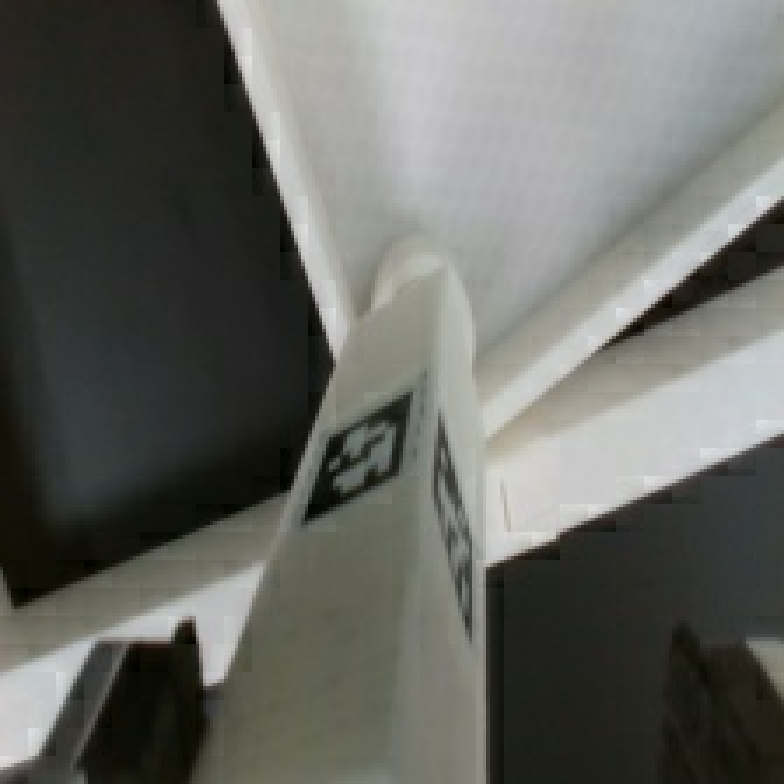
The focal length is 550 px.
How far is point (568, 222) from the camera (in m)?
0.19
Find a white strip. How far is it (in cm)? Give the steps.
Location: (747, 180)
Edges: (616, 247), (656, 295)
Size in the image = sqrt((656 - 616)**2 + (295 - 247)**2) = 62 px
Real size ~ 2.1 cm
Distance = focal length * real size / size in the image = 550 * 2.1 / 62 = 18.6 cm
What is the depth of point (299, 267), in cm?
19.6
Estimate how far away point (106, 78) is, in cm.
18.2
